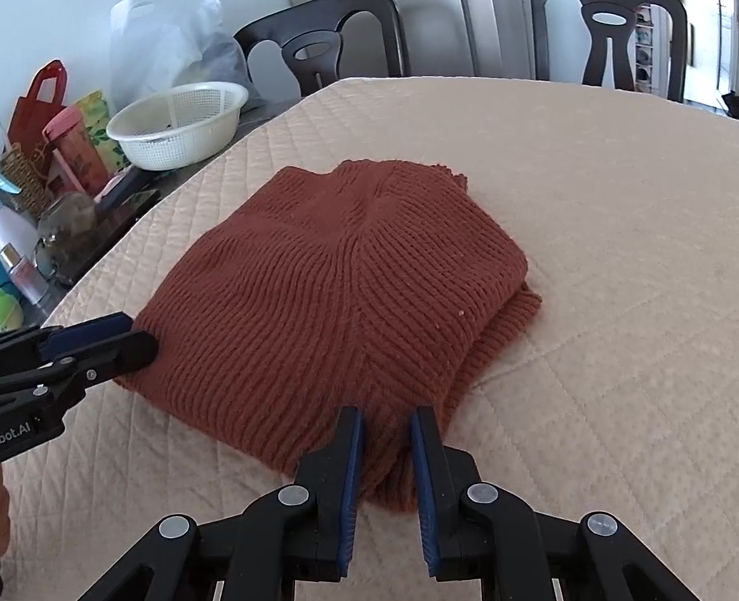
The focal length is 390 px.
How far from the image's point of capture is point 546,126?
1.047 ft

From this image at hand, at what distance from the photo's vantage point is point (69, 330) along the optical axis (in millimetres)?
163

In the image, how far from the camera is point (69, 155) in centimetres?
52.1

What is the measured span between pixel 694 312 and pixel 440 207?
0.146 m

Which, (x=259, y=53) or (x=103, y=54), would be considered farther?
(x=259, y=53)

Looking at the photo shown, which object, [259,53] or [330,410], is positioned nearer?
[330,410]

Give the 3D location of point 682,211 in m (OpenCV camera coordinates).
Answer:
(0.212, -0.064, 0.199)

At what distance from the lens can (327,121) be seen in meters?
0.453

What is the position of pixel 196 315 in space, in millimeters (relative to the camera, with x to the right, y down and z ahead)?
(-83, 6, 175)

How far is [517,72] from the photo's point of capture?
35.13 inches

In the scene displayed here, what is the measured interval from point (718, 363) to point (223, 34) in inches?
35.84

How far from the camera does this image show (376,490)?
127mm

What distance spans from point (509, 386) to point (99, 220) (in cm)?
53.1

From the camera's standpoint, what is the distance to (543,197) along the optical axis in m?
0.240

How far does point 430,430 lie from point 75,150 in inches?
30.41

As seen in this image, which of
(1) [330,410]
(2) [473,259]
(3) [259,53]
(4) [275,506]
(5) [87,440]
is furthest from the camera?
(3) [259,53]

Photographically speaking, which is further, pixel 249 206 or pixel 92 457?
pixel 249 206

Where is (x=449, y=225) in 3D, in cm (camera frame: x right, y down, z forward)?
(3.8, -3.7, 18.5)

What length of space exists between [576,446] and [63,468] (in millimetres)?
286

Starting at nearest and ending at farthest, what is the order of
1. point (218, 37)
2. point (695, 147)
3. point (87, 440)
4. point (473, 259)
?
point (473, 259) → point (87, 440) → point (695, 147) → point (218, 37)

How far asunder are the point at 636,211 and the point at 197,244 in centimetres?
28.2

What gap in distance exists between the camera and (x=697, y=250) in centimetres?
17.3

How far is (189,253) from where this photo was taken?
219 millimetres
